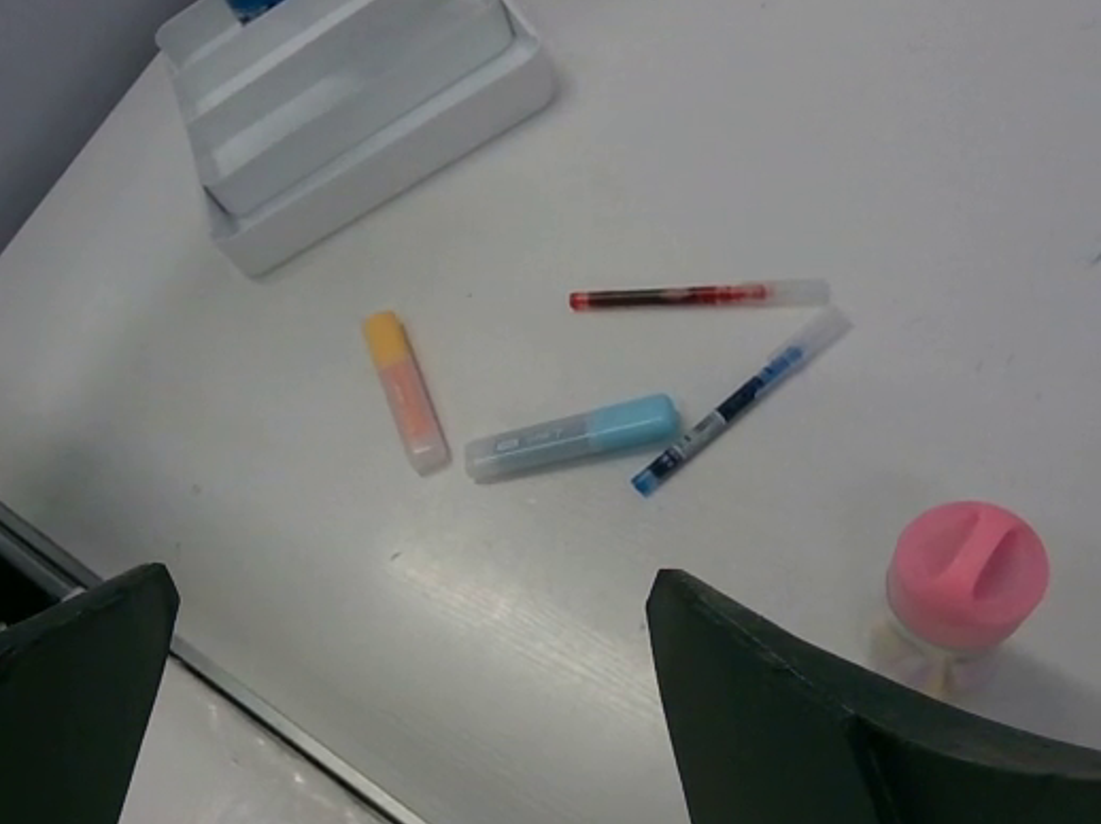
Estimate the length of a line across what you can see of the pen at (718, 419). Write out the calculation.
Actual size ≈ 14.3 cm
Edges: (638, 487), (843, 314)
Size in the image = √((843 − 638)² + (487 − 314)²) = 268 px
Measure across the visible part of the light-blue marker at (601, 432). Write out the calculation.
Actual size ≈ 11.9 cm
Edges: (466, 466), (676, 414)
Size in the image = √((676 − 466)² + (466 − 414)²) = 216 px
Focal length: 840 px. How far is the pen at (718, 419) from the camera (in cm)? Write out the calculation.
Distance from the camera = focal length × actual size ÷ size in the image = 840 × 14.3 ÷ 268 = 44.8 cm
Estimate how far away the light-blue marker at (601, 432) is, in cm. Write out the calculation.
Distance from the camera = focal length × actual size ÷ size in the image = 840 × 11.9 ÷ 216 = 46.3 cm
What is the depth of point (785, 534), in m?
0.403
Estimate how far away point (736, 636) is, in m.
0.107
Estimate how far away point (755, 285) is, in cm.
46.4
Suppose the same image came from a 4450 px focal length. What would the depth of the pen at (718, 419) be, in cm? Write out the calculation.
Distance from the camera = focal length × actual size ÷ size in the image = 4450 × 14.3 ÷ 268 = 237.4 cm
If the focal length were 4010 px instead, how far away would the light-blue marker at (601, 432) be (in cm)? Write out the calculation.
Distance from the camera = focal length × actual size ÷ size in the image = 4010 × 11.9 ÷ 216 = 220.9 cm
